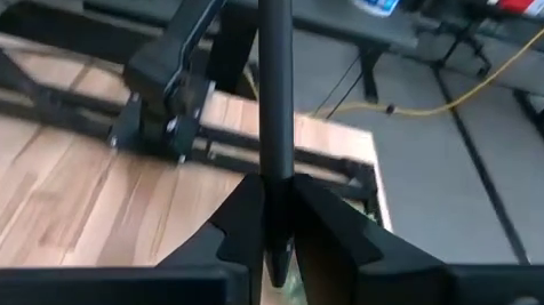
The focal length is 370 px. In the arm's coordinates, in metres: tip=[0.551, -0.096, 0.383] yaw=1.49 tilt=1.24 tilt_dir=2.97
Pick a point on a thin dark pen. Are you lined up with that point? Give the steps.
Thin dark pen: pixel (274, 192)
Spot straight below the gripper: (282, 187)
Offset right in the picture ≈ -0.005 m
Offset up in the picture ≈ -0.005 m
Picture right, in the arm's axes = (cos(yaw), sin(yaw)) = (cos(1.49), sin(1.49)) = (0.081, 0.997)
Picture up, in the arm's axes = (-sin(yaw), cos(yaw)) = (-0.997, 0.081)
Move = offset right · picture right + offset up · picture up = -0.005 · (0.081, 0.997) + (-0.005) · (-0.997, 0.081) = (0.005, -0.005) m
New position = tip + move = (0.551, -0.096) + (0.005, -0.005) = (0.556, -0.101) m
Distance to move = √(0.005² + (-0.005)²) = 0.007 m
Lined up (within 0.02 m)? 0.007 < 0.02, so yes
